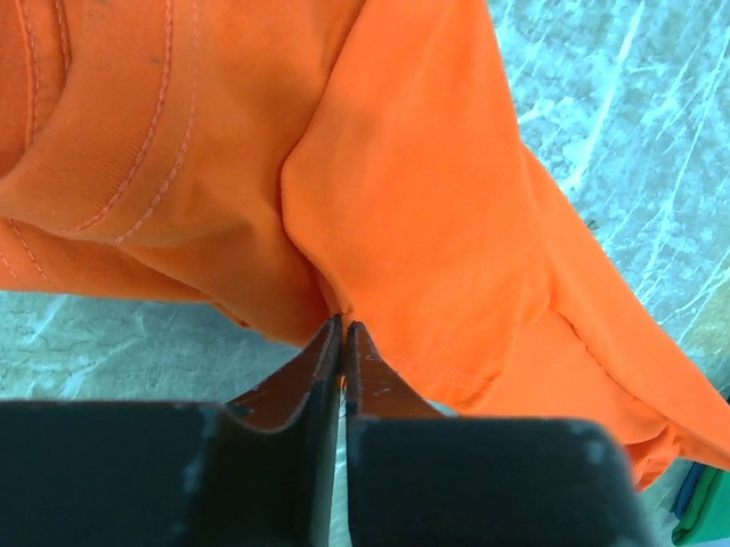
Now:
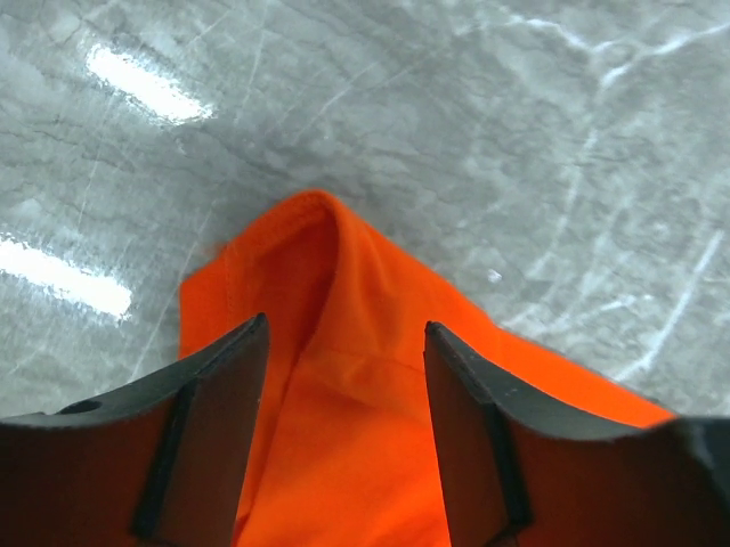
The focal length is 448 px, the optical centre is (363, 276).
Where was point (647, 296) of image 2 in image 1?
[567, 99]
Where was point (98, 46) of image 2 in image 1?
out of view
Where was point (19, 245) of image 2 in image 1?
out of view
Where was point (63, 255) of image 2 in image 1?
out of view
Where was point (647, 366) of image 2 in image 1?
[578, 184]
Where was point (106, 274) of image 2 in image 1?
out of view
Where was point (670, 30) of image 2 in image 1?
out of view
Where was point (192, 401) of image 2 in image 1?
on the gripper
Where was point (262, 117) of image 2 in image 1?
out of view
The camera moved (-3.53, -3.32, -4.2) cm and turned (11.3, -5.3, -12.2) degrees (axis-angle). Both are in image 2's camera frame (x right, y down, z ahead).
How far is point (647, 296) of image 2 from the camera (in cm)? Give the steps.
Match in image 1: (567, 99)
Lens distortion: small
With the camera's turn undone = (567, 99) rotated by (-11.3, 5.3, 12.2) degrees = (632, 239)
Parallax in y = 239 - 296 = -57 px
Pixels from centre = 239 - 276 = -37 px
Depth = (focal length × move down - pixels from centre × move ahead) / parallax = (448 × (-3.32) - (-37) × (-4.2)) / (-57) = (-1487.36 - 155.4) / (-57) = -1642.76 / (-57) = 28.8 cm
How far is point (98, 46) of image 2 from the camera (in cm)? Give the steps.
Match in image 1: out of view, so can't triangulate
Depth ≈ 15.4 cm
